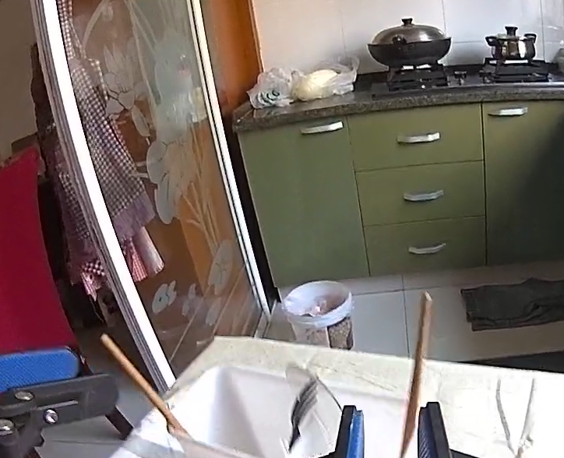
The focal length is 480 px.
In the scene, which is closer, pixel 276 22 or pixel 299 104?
pixel 299 104

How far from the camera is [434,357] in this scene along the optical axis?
1.502 metres

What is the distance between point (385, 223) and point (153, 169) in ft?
3.085

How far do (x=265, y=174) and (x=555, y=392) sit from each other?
149.0cm

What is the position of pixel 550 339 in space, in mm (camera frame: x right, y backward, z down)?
(898, -1405, 360)

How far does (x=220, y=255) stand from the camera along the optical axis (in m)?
1.585

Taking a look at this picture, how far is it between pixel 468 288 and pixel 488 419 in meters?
1.536

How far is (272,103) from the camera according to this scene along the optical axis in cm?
187.9

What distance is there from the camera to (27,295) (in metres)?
1.115

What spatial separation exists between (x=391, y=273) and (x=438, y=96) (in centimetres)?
73.3

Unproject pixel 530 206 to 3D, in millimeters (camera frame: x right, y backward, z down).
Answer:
(927, -1643, -108)

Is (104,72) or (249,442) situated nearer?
(249,442)

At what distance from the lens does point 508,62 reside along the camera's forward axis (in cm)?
168.5

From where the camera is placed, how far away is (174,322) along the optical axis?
1.205 metres

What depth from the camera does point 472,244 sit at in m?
1.761

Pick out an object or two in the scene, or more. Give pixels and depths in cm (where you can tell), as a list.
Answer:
- holder (248,408): 29.6 cm
- blurred chopstick (416,377)

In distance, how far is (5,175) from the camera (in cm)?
98.8

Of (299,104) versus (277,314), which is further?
(277,314)
